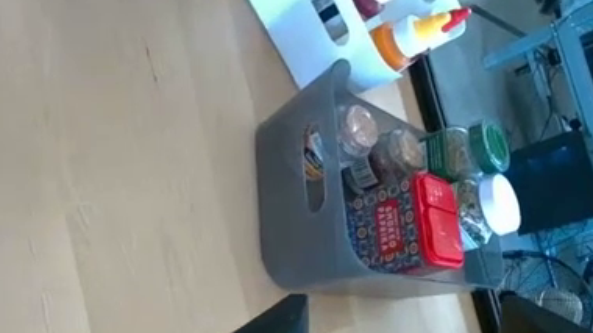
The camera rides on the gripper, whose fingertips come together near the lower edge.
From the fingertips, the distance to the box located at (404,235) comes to 0.24 metres.
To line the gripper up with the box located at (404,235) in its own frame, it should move 0.02 metres to the right and 0.07 metres down.
